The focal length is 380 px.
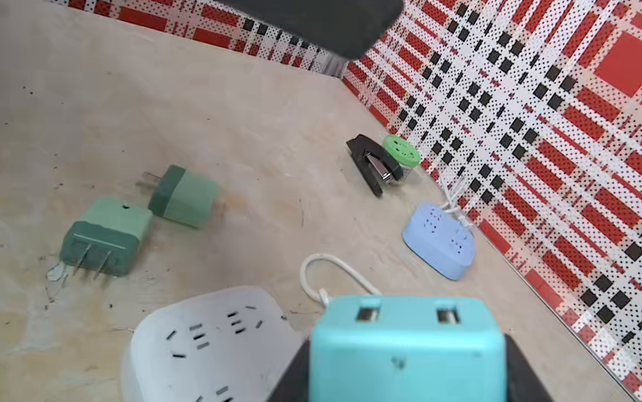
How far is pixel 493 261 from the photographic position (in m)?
0.579

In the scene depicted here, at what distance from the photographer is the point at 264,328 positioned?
0.973 feet

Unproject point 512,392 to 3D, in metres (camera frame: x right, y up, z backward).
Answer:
(0.039, -0.036, -0.075)

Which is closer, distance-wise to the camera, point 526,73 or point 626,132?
point 626,132

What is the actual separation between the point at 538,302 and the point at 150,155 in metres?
0.545

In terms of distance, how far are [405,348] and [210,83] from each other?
1.861 ft

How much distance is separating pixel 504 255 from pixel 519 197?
0.338ft

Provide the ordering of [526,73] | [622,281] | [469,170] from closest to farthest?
[622,281]
[526,73]
[469,170]

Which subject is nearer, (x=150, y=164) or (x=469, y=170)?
(x=150, y=164)

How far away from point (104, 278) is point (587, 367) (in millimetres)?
556

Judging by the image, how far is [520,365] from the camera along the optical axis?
0.262ft

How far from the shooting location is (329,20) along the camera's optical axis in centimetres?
6.9

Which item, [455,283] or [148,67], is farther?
[148,67]

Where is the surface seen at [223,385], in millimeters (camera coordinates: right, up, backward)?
(-53, -100, -258)

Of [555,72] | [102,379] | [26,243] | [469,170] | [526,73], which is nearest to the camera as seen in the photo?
[102,379]

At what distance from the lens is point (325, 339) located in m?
0.082

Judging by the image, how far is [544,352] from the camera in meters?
0.466

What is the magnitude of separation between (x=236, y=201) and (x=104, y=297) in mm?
149

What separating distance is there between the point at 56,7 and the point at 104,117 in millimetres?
226

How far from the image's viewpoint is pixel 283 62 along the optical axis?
0.864 m

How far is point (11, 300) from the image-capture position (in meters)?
0.282

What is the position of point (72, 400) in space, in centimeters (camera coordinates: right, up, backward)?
(-13.1, -9.9, -25.7)

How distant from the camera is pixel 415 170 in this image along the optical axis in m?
0.698
